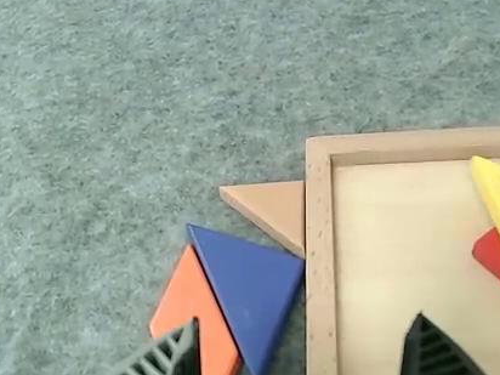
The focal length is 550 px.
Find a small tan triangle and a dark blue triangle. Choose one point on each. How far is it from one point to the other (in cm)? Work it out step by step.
Small tan triangle: at (273, 204), depth: about 20.9 cm
Dark blue triangle: at (254, 279), depth: about 19.5 cm
Offset across the image: about 2.9 cm
Depth offset = 20.9 - 19.5 = 1.4 cm
Straight-line distance = sqrt(offset across the image^2 + depth offset^2) = sqrt(2.9^2 + 1.4^2) = 3.2 cm
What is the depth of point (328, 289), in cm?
18.7
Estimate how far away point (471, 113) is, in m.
0.222
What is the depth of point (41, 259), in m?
0.219
